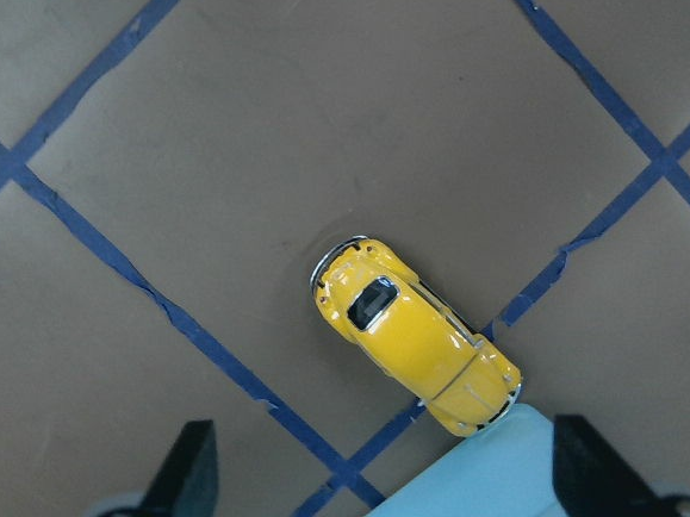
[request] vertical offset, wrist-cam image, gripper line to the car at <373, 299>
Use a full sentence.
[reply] For the arm to point straight at the car at <373, 299>, its up/down shift in the gripper's own frame is 15 mm up.
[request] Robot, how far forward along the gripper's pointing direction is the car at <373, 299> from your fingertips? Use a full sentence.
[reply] Only counting the approach direction, the car at <373, 299> is forward of the fingertip plane by 100 mm.
